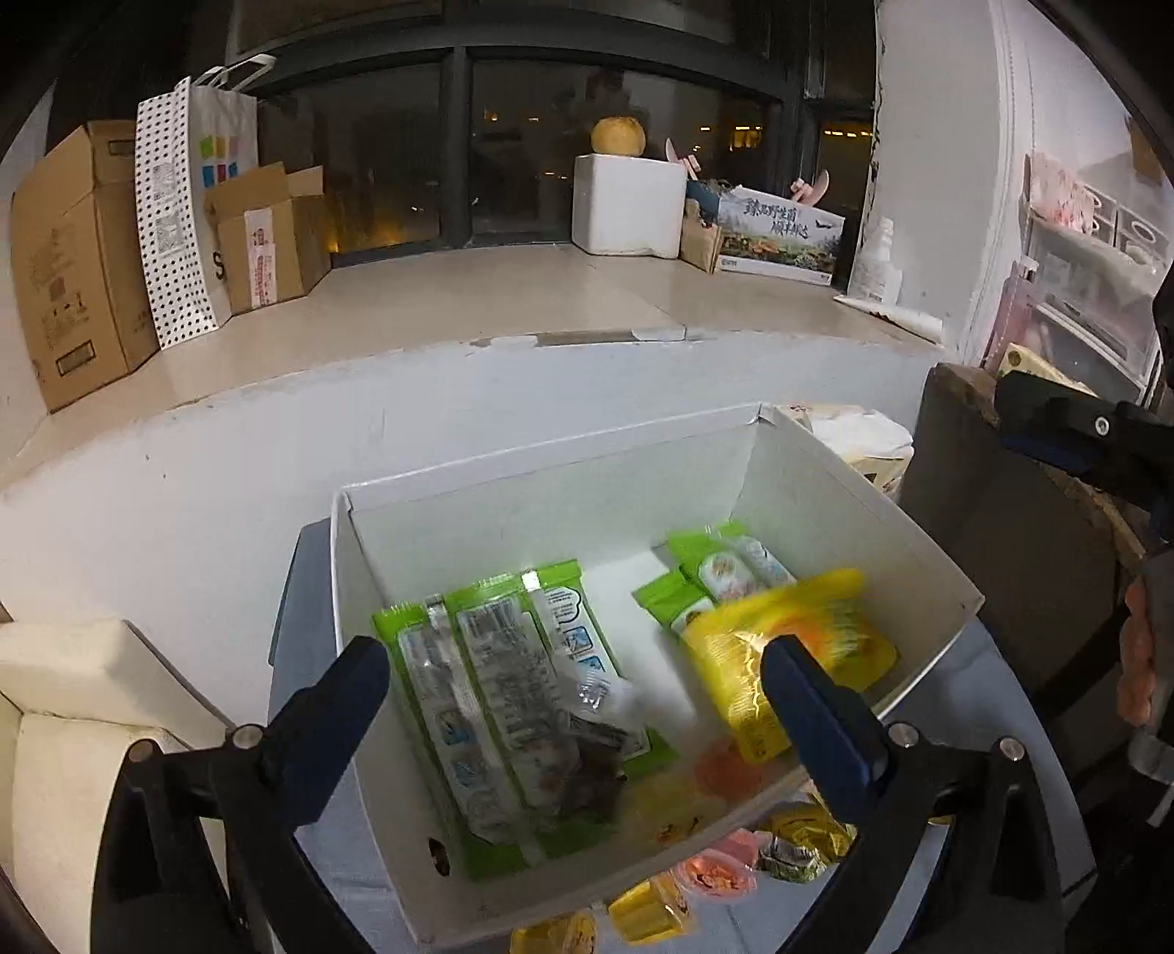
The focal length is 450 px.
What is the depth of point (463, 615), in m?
0.264
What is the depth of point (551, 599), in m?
0.286
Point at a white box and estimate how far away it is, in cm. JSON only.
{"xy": [629, 203], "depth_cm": 60.5}
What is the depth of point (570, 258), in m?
0.635
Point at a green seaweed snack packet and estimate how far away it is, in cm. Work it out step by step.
Location: (670, 597)
Edge pixels: (654, 618), (691, 582)
Apparent size = √((691 − 654)² + (618 − 582)²) = 52 px
Actual size ≈ 3.6 cm
Distance from the camera = focal length × actual size / apparent size = 450 × 3.6 / 52 = 31.2 cm
